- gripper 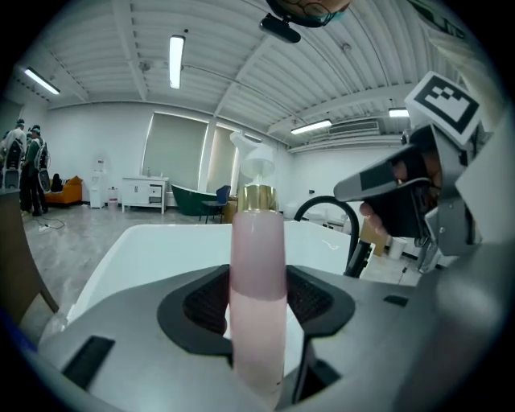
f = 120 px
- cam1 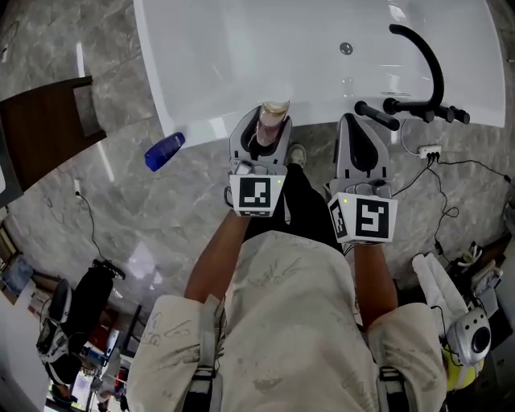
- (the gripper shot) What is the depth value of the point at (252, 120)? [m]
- 3.41 m
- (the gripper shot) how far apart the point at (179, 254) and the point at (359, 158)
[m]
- 4.40 m
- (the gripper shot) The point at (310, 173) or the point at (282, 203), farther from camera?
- The point at (282, 203)
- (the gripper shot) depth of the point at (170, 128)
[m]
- 2.61 m
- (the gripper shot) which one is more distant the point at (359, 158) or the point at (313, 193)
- The point at (313, 193)
